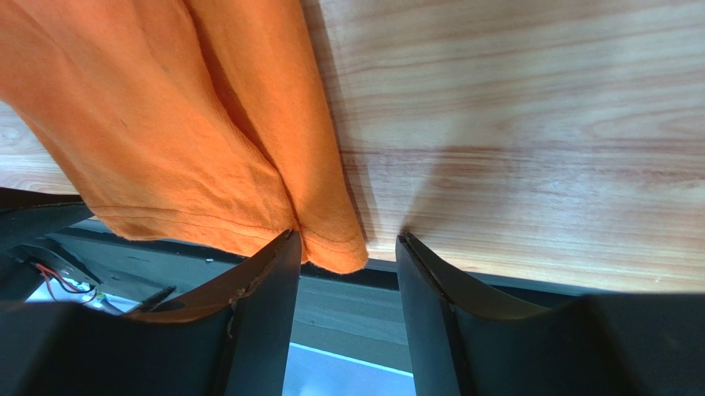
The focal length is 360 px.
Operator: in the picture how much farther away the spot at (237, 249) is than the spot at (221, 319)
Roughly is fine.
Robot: about 11 centimeters
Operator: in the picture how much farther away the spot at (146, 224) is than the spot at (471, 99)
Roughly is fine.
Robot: about 10 centimeters
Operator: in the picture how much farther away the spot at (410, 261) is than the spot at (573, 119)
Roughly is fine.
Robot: about 2 centimeters
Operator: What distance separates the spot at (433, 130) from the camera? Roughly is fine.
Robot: about 10 centimeters
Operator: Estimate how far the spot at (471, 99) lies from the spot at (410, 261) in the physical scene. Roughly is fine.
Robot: about 5 centimeters
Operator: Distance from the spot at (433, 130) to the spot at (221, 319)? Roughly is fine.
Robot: about 8 centimeters
